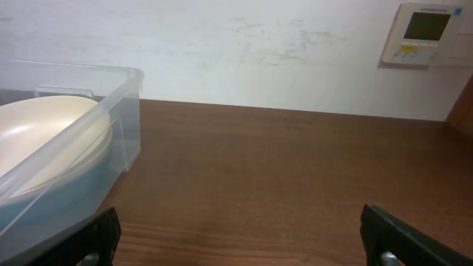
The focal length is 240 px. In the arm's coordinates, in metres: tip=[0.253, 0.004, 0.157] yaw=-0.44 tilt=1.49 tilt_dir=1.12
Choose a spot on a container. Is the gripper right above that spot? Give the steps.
Container: pixel (43, 209)
Spot straight below the gripper: below the picture
Error right in the picture ≈ -0.164 m
Error up in the picture ≈ 0.084 m
Picture right, in the arm's axes = (cos(yaw), sin(yaw)) = (cos(-0.44), sin(-0.44)) = (0.905, -0.426)
Picture up, in the arm's axes = (-sin(yaw), cos(yaw)) = (0.426, 0.905)
Move = error right × picture right + error up × picture up = -0.164 × (0.905, -0.426) + 0.084 × (0.426, 0.905) = (-0.113, 0.146) m
Target = tip + move = (0.253, 0.004) + (-0.113, 0.146) = (0.140, 0.150) m
Length of the move = √((-0.113)² + 0.146²) = 0.185 m
Lined up (within 0.02 m)? 0.185 ≥ 0.02, so no
